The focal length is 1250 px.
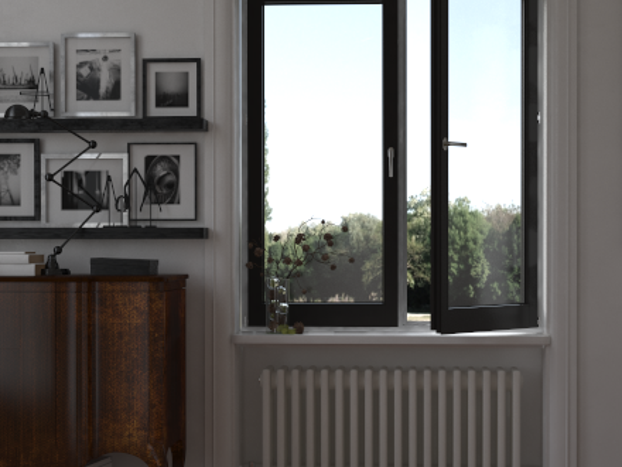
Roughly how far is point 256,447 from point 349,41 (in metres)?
2.16

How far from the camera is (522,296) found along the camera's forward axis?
6251 millimetres

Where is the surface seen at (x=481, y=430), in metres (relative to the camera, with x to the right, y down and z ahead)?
(0.87, 1.01, 6.38)

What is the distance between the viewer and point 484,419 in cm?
619

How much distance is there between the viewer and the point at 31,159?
6241 mm

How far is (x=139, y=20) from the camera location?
6.23 m

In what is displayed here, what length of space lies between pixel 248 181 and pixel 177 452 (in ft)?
4.64

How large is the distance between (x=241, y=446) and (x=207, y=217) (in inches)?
48.5

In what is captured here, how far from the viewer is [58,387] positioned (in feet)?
18.2

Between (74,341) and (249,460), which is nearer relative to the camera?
(74,341)

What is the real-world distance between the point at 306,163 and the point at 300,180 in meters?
0.09

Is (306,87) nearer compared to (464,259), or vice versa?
(464,259)

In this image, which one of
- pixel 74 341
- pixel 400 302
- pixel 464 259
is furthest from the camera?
pixel 400 302

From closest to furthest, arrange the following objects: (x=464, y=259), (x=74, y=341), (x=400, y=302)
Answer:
(x=74, y=341) < (x=464, y=259) < (x=400, y=302)

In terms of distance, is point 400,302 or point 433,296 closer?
point 433,296

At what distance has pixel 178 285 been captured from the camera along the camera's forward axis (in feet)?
19.5

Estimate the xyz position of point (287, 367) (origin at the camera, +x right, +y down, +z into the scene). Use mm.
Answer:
(-119, 688, 6446)

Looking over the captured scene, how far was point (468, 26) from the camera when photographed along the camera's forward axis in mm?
5975

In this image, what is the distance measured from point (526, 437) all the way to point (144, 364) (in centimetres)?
209

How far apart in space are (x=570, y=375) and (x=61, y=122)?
9.00 ft

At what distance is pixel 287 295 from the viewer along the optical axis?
6.24 meters

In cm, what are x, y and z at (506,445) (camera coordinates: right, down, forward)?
(101, 109, 644)

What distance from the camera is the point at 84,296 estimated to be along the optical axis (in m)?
5.55
